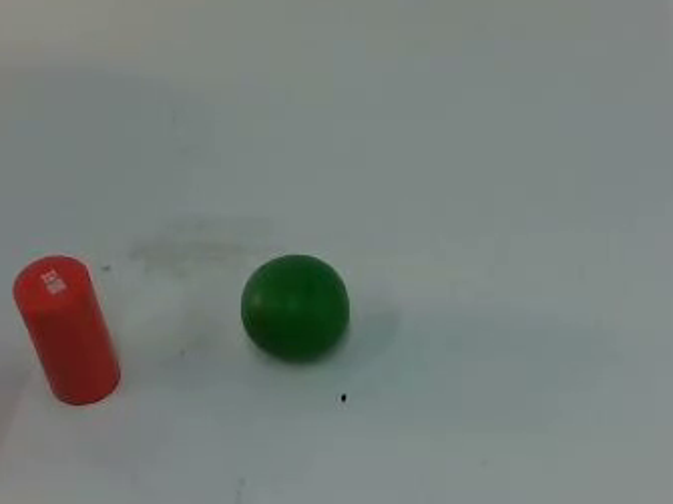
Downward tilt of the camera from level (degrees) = 45
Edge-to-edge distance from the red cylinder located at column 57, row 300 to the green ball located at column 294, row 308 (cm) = 5
